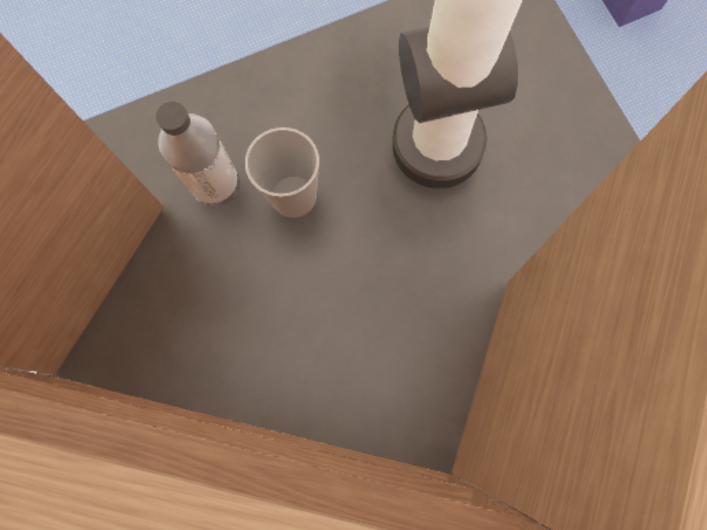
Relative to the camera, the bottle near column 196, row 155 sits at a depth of 67.7 cm.
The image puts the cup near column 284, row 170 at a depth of 79.4 cm.
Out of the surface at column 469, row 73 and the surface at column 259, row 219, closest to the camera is the surface at column 469, row 73.
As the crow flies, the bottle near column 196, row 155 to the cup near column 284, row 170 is 14.0 cm.
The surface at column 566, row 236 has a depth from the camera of 51.4 cm.
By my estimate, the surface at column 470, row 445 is 65.1 cm from the camera.
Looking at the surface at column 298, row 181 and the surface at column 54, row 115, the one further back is the surface at column 298, row 181.
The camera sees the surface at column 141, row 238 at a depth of 79.5 cm.
